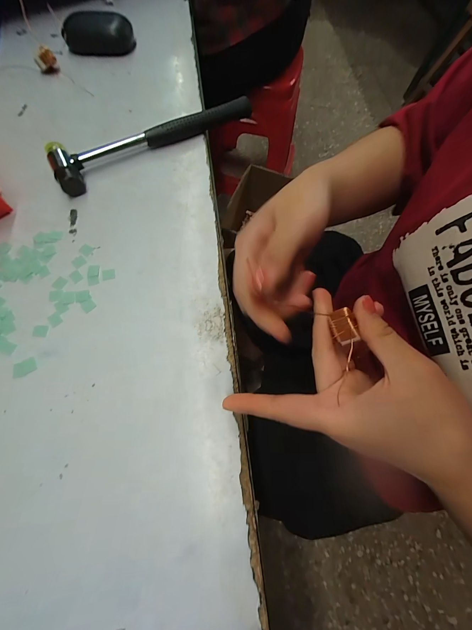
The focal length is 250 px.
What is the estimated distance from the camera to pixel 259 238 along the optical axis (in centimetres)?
17.8

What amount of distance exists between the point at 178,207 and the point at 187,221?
2.0cm

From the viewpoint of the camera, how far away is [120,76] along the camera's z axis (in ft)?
1.099

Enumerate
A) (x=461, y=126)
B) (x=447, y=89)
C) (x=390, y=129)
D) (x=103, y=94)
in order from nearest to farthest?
(x=461, y=126) < (x=447, y=89) < (x=390, y=129) < (x=103, y=94)

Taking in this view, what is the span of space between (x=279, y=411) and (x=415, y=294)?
0.162 meters

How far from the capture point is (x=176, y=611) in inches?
6.58

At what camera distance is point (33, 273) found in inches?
9.62

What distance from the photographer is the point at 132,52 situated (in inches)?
14.11

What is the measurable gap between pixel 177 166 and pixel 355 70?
183.6 cm

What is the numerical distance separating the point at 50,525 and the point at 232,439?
0.459 feet

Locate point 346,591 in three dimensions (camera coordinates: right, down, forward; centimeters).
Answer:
(31.4, 78.4, 71.8)

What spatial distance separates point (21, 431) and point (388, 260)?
0.363 metres

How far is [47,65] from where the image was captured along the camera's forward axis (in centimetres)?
33.2

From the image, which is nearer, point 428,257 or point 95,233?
point 428,257

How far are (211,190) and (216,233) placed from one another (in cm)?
5.9

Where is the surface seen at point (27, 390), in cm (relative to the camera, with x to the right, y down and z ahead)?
(-17.4, 6.3, 21.0)

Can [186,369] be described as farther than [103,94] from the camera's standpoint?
No

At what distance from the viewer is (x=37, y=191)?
276mm

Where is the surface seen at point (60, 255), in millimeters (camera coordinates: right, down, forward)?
(-174, -59, 250)

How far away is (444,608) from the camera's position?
70.6 centimetres

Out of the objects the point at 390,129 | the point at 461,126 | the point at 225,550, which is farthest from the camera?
the point at 390,129

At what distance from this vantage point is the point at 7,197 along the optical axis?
0.273 metres

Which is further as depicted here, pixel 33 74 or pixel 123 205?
pixel 33 74
